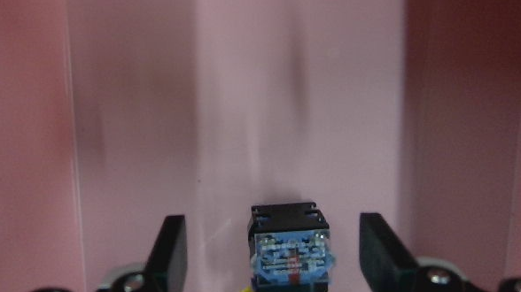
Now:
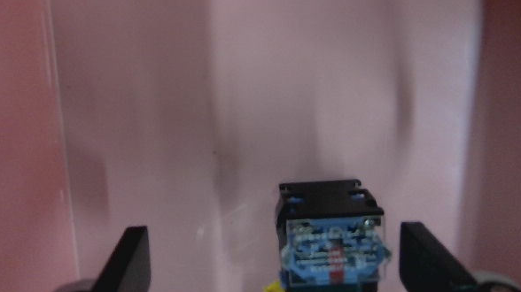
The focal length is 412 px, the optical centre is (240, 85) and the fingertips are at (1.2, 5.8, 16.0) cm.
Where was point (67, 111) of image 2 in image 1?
[81, 148]
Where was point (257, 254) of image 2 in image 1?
[234, 266]
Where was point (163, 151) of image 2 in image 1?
[159, 180]
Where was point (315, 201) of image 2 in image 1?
[278, 218]
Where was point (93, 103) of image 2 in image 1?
[102, 141]
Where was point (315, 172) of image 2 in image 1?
[280, 196]
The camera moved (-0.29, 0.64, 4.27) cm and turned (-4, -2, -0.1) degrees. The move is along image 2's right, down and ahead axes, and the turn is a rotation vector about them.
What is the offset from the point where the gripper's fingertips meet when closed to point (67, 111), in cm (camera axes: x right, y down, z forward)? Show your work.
Same point in image 1: (81, 148)
Lens distortion: small
With the camera's turn undone = (81, 148) rotated by (4, 2, 0.1) degrees = (98, 118)
Shift in x = 98 − 67 = 31 px
Pixels from centre = 98 − 240 = -142 px
Depth = (focal length × move right − pixels from centre × move ahead) ÷ shift = (412 × (-0.29) − (-142) × 4.27) ÷ 31 = (-119.48 − (-606.34)) ÷ 31 = 486.86 ÷ 31 = 15.7 cm
Right of the camera = (x − centre x) × depth ÷ focal length = (67 − 240) × 15.7 ÷ 412 = -6.6 cm
Down from the camera = (y − centre y) × depth ÷ focal length = (111 − 85) × 15.7 ÷ 412 = 1.0 cm
Offset = (right, down, depth) − fingertips = (-6.6, 1.0, 15.7) − (1.2, 5.8, 16.0) = (-7.8, -4.8, -0.3) cm
Would closing now pinch that exact spot? no
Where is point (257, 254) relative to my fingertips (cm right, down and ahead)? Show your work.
Same point in image 1: (234, 266)
Lens distortion: small
With the camera's turn undone = (234, 266) rotated by (4, 2, 0.1) degrees = (248, 233)
Shift in y = 233 − 254 = -21 px
Pixels from centre = 233 − 85 = 148 px
Depth = (focal length × move down − pixels from centre × move ahead) ÷ shift = (412 × 0.64 − 148 × 4.27) ÷ (-21) = (263.68 − 631.96) ÷ (-21) = -368.28 ÷ (-21) = 17.5 cm
Right of the camera = (x − centre x) × depth ÷ focal length = (257 − 240) × 17.5 ÷ 412 = 0.7 cm
Down from the camera = (y − centre y) × depth ÷ focal length = (254 − 85) × 17.5 ÷ 412 = 7.2 cm
Offset = (right, down, depth) − fingertips = (0.7, 7.2, 17.5) − (1.2, 5.8, 16.0) = (-0.5, 1.4, 1.5) cm
Would closing now pinch that exact spot? maybe
